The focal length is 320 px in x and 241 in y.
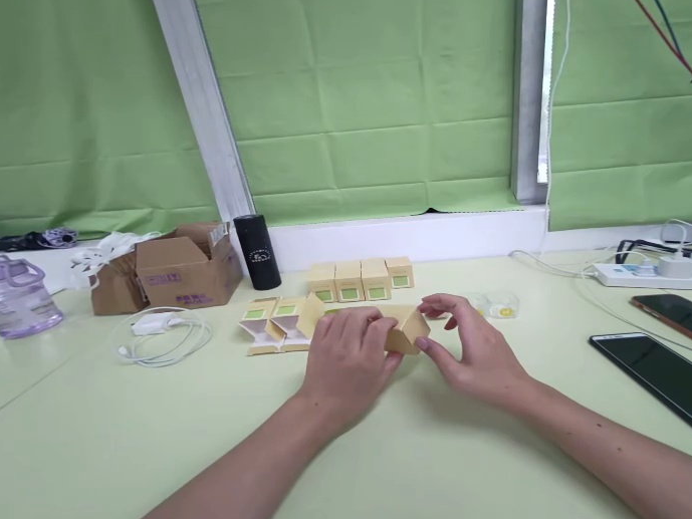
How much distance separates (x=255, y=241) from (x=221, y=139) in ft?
1.160

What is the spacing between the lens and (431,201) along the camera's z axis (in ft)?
2.776

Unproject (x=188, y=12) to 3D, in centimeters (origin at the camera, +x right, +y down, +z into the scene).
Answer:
(-33.7, -69.5, 58.7)

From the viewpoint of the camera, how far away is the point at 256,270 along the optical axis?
0.754 m

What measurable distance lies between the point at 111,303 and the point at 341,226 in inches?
21.84

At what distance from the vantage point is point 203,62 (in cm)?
64.4

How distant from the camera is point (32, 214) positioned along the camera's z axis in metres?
0.951

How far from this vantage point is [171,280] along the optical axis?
2.205ft

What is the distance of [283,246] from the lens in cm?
83.2

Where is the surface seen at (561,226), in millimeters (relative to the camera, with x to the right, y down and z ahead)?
(515, -105, 748)

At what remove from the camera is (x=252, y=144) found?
0.766 m

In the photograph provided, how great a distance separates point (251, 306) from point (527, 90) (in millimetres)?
855

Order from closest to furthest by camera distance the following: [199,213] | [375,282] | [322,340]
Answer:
[322,340] → [375,282] → [199,213]

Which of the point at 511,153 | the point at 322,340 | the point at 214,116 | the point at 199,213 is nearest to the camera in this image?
the point at 322,340

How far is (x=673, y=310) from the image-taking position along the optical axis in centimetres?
64.6

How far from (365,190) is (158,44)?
2.092 ft

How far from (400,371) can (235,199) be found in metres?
0.652

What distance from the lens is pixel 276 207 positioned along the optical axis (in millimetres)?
880

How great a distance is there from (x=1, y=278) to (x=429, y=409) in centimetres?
80.5

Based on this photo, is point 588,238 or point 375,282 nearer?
point 375,282

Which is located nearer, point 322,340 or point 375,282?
point 322,340

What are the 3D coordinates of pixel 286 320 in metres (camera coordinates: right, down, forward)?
(-0.100, 0.133, 0.578)
